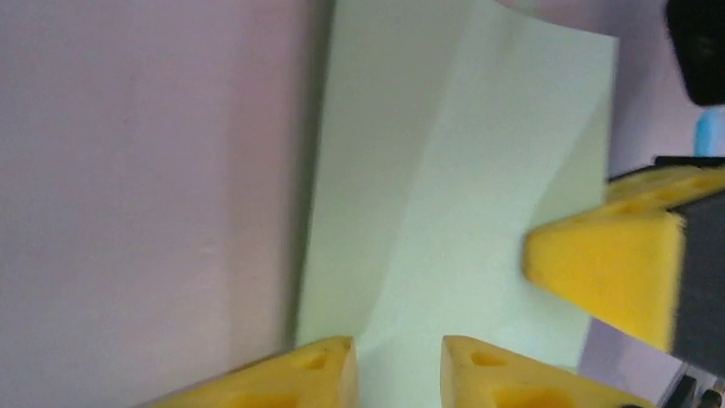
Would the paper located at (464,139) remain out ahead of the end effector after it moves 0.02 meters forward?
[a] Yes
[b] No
[a]
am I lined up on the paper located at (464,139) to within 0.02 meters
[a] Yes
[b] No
[b]
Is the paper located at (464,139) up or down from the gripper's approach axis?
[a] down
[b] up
[b]
